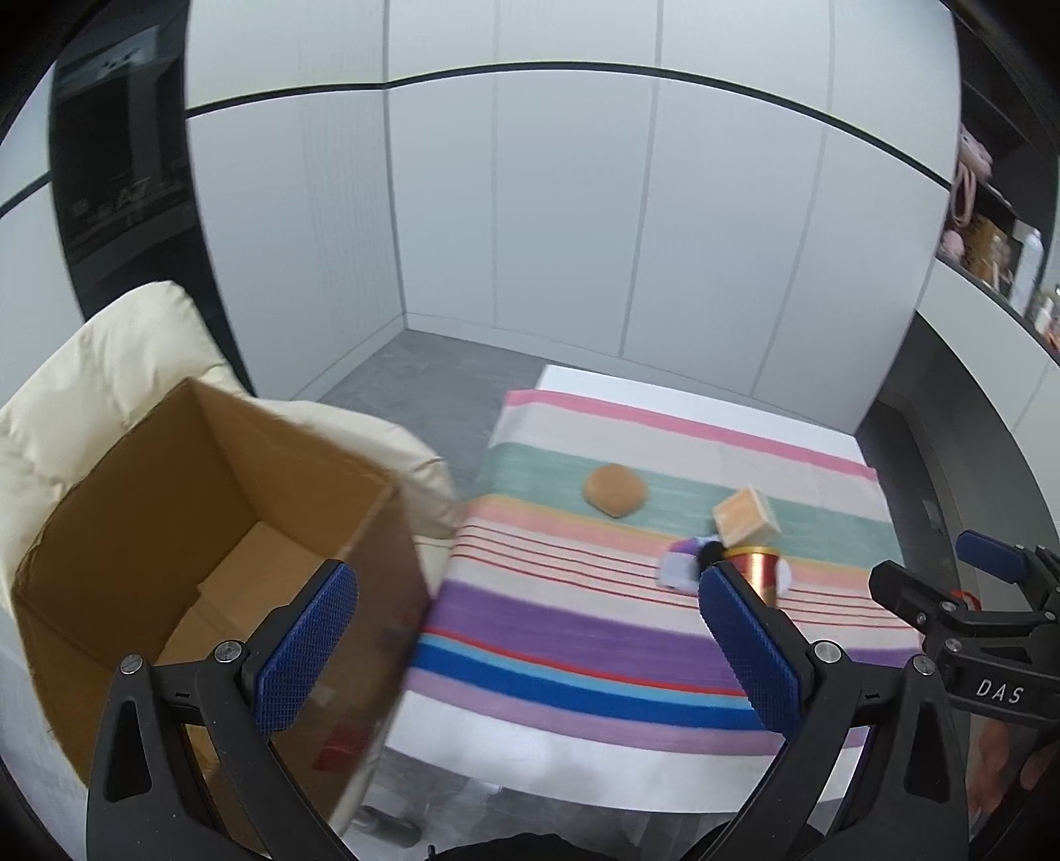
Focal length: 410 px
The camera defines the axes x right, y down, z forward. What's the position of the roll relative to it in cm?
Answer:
(9.4, 4.5, 42.7)
